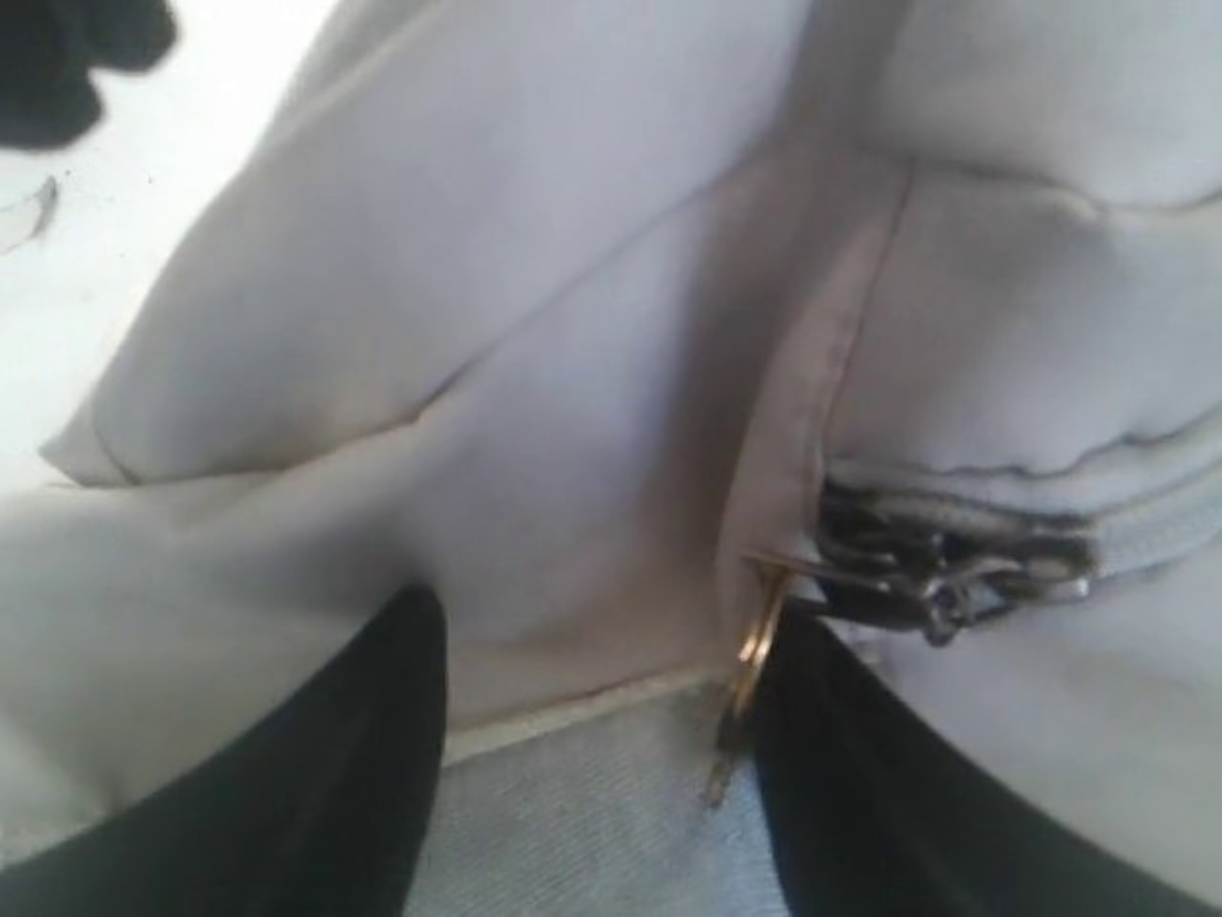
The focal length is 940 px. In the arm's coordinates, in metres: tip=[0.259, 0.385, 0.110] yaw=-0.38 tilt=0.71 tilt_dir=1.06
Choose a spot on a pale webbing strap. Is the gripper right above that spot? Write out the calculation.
Pale webbing strap: at (573, 822)
Where the gripper would land: (604, 666)
Error right in the image ≈ -0.005 m
Error up in the image ≈ -0.018 m
Image right, in the arm's axes = (cos(yaw), sin(yaw)) = (cos(-0.38), sin(-0.38)) = (0.929, -0.371)
Image up, in the arm's axes = (-sin(yaw), cos(yaw)) = (0.371, 0.929)
Move = error right * image right + error up * image up = -0.005 * (0.929, -0.371) + (-0.018) * (0.371, 0.929) = (-0.011, -0.015) m
New position = tip + move = (0.259, 0.385) + (-0.011, -0.015) = (0.248, 0.370) m
Distance to move = sqrt((-0.011)^2 + (-0.015)^2) = 0.019 m
Lined up (within 0.02 m)? 0.019 < 0.02, so yes
